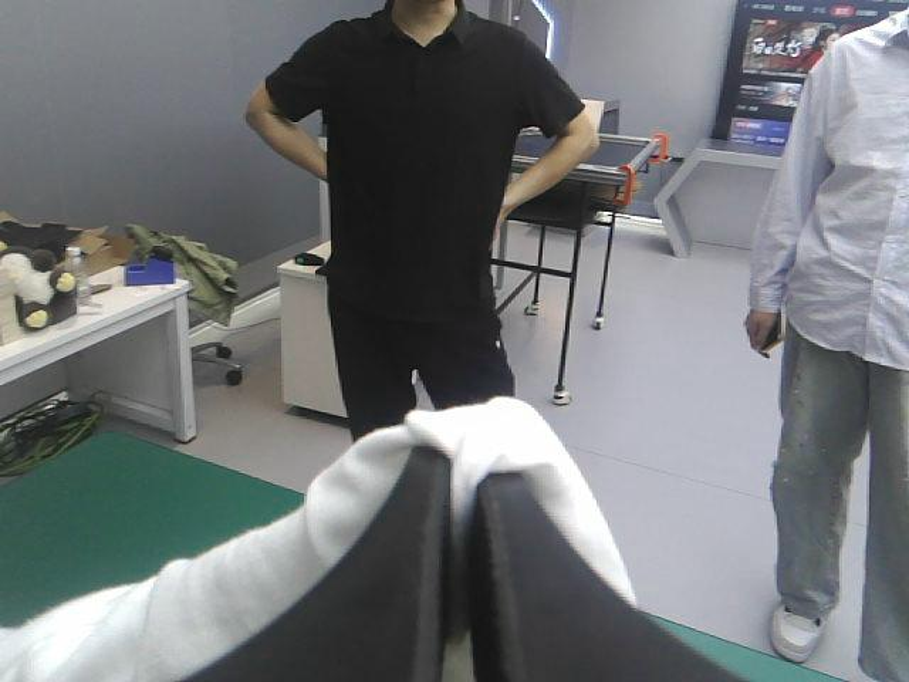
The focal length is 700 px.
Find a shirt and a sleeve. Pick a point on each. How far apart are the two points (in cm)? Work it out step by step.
Shirt: pixel (831, 242), depth ≈ 130.7 cm
Sleeve: pixel (806, 166), depth ≈ 134.8 cm
Gap across the image ≈ 15.0 cm
Depth gap = 134.8 - 130.7 = 4.1 cm
Distance = √(gap across the image² + depth gap²) = √(15.0² + 4.1²) = 15.6 cm
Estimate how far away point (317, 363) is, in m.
2.613
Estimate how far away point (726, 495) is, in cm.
230.2
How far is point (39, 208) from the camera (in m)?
2.414
